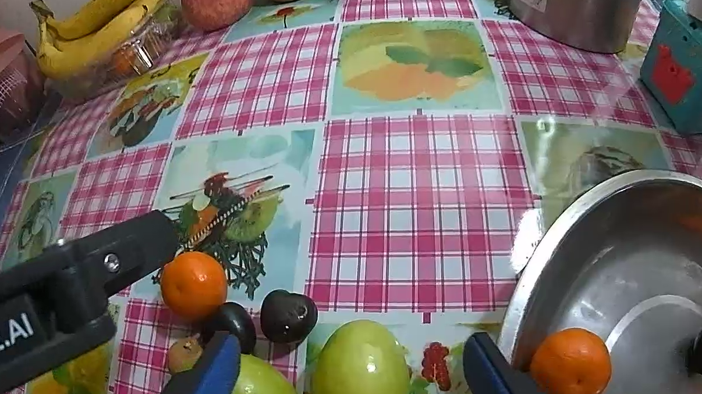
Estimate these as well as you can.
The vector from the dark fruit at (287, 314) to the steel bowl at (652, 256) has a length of 196mm.
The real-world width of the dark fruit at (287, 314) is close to 26mm.
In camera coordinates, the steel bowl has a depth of 144mm.
